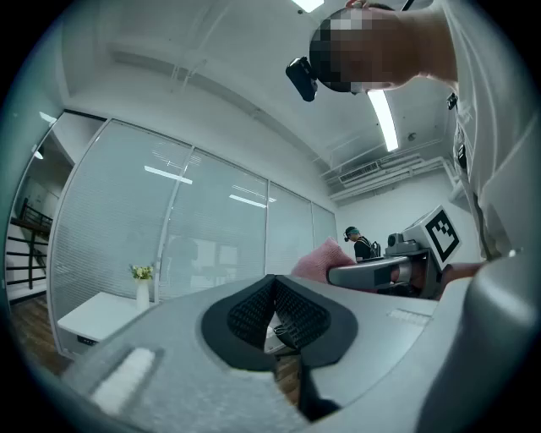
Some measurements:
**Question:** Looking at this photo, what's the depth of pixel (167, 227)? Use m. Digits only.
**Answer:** 0.93

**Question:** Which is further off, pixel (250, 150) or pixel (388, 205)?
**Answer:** pixel (388, 205)

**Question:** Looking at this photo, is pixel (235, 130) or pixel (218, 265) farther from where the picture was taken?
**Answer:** pixel (235, 130)

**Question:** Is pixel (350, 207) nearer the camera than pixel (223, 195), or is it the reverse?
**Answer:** pixel (223, 195)

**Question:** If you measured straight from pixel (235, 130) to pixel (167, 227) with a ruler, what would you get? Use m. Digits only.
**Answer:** 1.59

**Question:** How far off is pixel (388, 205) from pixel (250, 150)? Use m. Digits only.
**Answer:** 3.26

